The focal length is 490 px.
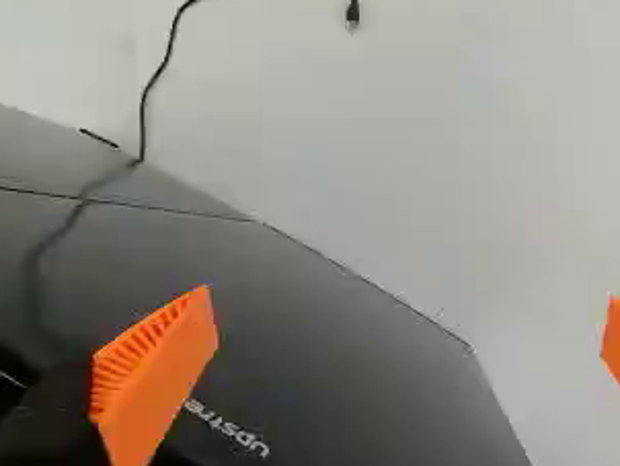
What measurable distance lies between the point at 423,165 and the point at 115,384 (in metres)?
0.87

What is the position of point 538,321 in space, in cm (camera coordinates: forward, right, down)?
(88.2, 43.0, 17.2)

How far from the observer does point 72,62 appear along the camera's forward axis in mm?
1144

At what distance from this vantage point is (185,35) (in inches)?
42.72

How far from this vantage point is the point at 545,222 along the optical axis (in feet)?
2.92

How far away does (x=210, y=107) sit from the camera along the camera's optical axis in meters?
1.06

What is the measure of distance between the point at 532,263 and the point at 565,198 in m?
0.14

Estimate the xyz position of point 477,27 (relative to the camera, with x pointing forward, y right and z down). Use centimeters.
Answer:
(93.9, 33.7, -41.9)

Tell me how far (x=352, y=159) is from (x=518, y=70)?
382 millimetres

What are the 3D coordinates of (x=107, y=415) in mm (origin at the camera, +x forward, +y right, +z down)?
(134, -47, 44)

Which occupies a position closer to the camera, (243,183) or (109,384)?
(109,384)

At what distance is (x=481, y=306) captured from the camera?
2.978ft

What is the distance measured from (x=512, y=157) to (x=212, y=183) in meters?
0.60

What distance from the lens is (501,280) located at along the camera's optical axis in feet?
2.96

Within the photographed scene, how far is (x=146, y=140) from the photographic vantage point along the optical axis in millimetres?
1095

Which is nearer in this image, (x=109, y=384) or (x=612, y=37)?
(x=109, y=384)

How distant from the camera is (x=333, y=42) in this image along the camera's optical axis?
1.01m

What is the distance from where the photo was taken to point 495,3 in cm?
93.2

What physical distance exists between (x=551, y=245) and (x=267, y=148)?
59.6 centimetres
